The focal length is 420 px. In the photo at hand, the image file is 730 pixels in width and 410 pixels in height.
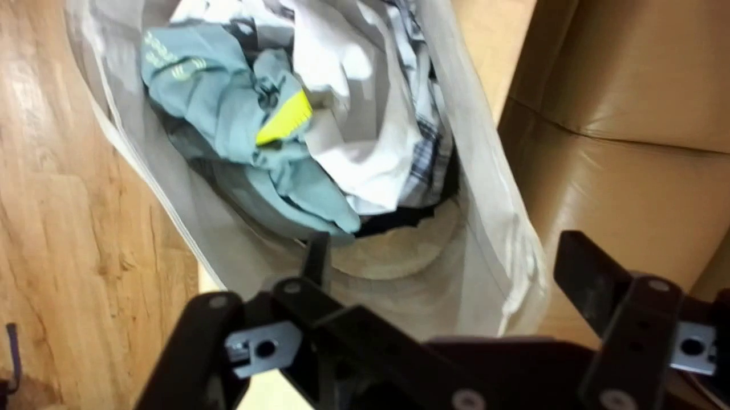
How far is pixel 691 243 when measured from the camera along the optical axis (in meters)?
0.960

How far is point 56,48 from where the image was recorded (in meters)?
0.969

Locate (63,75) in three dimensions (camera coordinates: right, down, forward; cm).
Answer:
(-72.5, -31.2, 99.8)

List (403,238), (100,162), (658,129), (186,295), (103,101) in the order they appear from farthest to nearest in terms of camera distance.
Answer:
(186,295) > (100,162) > (658,129) > (403,238) > (103,101)

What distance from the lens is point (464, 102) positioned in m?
0.333

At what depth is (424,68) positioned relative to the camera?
1.536 feet

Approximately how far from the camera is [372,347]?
8.5 centimetres

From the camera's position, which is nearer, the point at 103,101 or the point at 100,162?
the point at 103,101

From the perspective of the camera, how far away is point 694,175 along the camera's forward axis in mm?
870

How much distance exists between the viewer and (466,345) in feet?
0.313

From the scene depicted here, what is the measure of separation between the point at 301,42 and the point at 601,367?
0.287 meters

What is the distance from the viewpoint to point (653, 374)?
75 mm

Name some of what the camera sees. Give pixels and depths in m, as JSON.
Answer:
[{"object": "grey fabric laundry hamper", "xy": [490, 228], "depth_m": 0.363}, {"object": "plaid garment", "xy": [425, 154], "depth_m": 0.493}, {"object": "brown couch", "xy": [621, 187], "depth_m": 0.848}, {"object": "teal garment", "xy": [222, 108], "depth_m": 0.341}, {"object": "white clothing", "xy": [365, 165], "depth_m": 0.318}]

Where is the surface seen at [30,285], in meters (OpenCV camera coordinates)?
(-0.997, 0.235, 1.241)

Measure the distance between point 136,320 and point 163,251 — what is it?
0.283 m

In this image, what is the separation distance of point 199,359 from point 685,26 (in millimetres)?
900

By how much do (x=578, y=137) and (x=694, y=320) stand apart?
0.776 m

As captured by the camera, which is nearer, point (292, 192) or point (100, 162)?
point (292, 192)
